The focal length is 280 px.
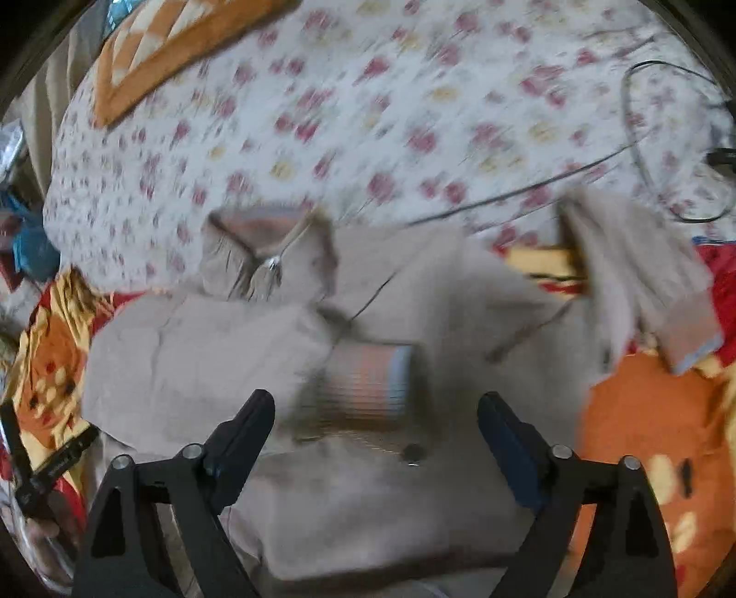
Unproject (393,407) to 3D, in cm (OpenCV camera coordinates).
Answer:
(1.2, 5.7, 16.6)

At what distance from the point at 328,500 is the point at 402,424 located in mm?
63

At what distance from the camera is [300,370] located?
0.636ft

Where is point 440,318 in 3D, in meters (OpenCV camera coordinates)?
(0.046, 0.003, 0.188)

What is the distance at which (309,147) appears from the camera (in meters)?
0.228

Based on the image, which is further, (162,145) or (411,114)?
(162,145)

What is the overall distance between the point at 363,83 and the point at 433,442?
30.4 centimetres

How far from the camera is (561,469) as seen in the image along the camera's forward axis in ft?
0.197

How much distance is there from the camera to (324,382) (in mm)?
184

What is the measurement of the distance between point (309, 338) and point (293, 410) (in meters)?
0.060

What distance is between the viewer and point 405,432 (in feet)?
0.508

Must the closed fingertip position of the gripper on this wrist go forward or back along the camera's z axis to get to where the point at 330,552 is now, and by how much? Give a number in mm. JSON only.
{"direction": "back", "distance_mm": 23}

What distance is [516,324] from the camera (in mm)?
172

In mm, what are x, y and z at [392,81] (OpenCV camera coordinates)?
(18, -220, 201)

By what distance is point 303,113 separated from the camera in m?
0.220

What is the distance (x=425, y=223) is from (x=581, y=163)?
0.560 ft

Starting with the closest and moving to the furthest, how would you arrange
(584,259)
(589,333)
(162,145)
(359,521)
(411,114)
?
(359,521)
(589,333)
(584,259)
(411,114)
(162,145)

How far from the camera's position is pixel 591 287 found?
0.533 feet

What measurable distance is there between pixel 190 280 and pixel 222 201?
10.2 cm

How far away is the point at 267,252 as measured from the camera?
269 mm

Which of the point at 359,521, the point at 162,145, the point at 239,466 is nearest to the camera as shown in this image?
the point at 239,466

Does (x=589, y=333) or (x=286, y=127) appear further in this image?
(x=286, y=127)

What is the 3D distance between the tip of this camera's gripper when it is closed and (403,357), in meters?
0.059

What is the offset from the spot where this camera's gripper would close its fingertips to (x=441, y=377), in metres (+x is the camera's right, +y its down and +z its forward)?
(0.041, 0.003, 0.040)

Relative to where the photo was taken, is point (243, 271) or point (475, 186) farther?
point (243, 271)

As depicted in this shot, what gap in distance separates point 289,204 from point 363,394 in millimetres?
187

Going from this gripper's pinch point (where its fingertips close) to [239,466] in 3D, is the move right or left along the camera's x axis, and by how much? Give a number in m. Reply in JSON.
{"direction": "left", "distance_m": 0.045}
